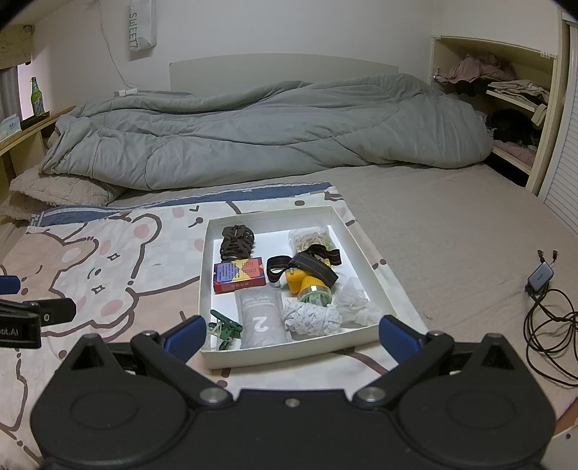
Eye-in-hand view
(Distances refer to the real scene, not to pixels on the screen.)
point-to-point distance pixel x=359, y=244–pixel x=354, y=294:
0.149 metres
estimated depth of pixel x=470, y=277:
0.475 metres
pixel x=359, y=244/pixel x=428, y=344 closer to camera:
pixel x=428, y=344
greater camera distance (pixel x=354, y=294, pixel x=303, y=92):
pixel x=303, y=92
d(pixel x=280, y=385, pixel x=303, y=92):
1.062 metres
